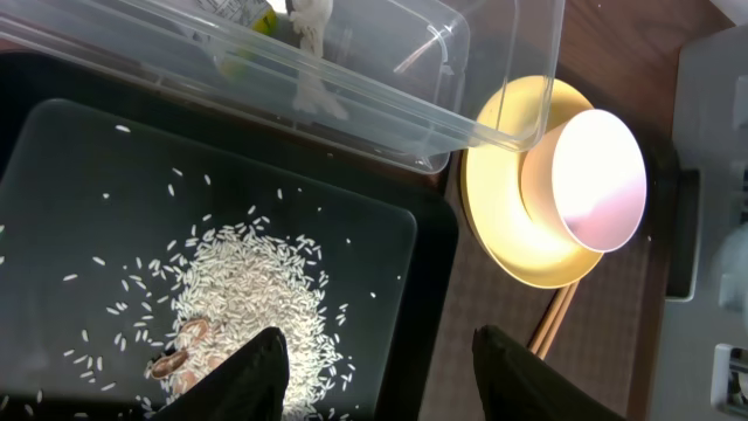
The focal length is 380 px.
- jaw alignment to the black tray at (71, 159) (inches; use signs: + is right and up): (-6.6, 0.3)
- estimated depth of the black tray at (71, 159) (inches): 8.1
